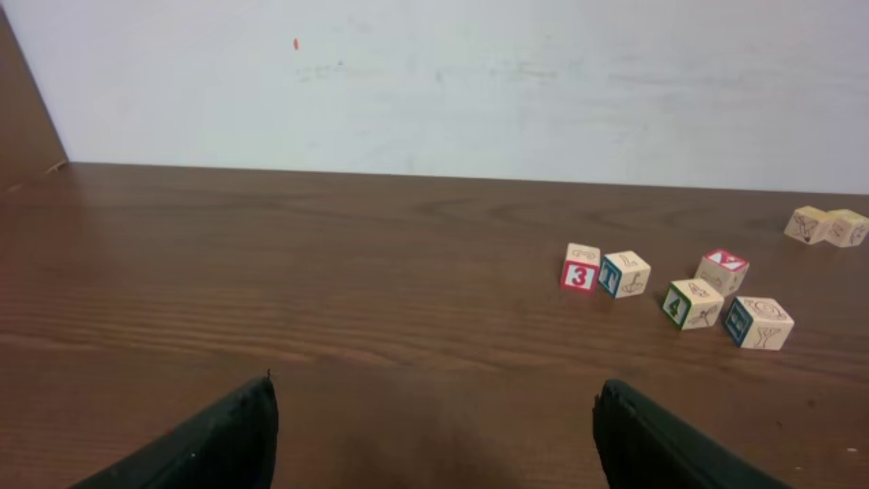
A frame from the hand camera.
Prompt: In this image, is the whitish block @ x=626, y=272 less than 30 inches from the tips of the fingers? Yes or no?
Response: yes

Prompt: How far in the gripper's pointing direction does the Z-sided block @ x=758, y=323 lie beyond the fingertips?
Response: approximately 7.9 inches

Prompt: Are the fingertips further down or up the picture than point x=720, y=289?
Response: down

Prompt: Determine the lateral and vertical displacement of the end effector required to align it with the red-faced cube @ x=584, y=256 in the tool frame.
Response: right by 5.2 inches / down by 4.4 inches

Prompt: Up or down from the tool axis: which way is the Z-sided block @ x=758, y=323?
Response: down

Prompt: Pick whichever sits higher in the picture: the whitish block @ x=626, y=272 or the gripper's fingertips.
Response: the whitish block @ x=626, y=272

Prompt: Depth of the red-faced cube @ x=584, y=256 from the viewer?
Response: approximately 15.6 inches

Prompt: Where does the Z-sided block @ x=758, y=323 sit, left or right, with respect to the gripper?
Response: right

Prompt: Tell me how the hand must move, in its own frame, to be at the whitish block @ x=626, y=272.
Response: right by 6.4 inches / down by 4.5 inches / forward by 10.2 inches

